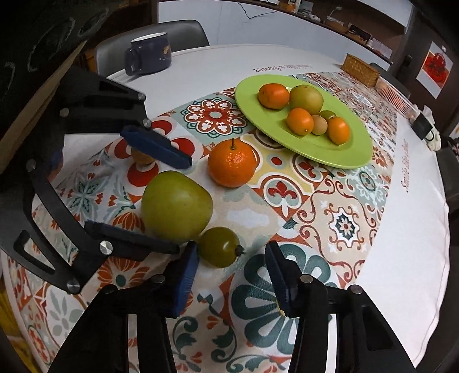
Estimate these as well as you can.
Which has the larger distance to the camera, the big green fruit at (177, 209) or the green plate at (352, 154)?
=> the green plate
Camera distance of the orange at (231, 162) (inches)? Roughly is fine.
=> ~5 in
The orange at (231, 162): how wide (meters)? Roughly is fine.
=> ~0.04 m
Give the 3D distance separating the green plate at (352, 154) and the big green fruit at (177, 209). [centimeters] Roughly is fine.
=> ~21 cm
